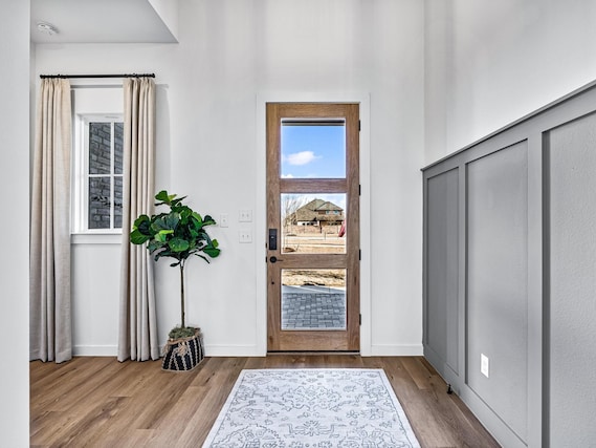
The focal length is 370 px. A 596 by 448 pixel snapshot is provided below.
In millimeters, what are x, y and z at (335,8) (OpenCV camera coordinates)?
(336, -1895, 3259)

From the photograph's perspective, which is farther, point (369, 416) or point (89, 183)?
point (89, 183)

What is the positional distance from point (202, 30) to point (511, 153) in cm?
278

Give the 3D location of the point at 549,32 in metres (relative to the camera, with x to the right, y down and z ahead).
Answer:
(1.07, -0.82, 1.54)

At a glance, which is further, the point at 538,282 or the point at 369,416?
the point at 369,416

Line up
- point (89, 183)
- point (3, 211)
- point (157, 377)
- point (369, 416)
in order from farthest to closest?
1. point (89, 183)
2. point (157, 377)
3. point (369, 416)
4. point (3, 211)

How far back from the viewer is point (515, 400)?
5.71 ft

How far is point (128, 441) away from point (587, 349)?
2180mm

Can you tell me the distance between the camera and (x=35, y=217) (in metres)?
3.22

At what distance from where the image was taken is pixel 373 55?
325cm

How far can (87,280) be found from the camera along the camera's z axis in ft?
11.0

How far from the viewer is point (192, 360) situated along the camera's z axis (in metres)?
2.99

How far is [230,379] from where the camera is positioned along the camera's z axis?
2.79 meters

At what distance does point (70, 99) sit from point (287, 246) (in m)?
2.30

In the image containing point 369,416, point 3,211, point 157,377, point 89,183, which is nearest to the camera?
point 3,211

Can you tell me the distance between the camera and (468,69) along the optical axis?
7.73 ft

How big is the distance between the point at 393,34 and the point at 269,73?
45.2 inches

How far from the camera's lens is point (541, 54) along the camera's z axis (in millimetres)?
1601

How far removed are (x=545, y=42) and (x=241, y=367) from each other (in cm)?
286

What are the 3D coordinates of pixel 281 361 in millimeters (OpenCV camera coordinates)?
(-138, 1155, 3127)

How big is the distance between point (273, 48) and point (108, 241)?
224cm

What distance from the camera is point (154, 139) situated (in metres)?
3.25

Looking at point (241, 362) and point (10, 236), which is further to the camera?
point (241, 362)
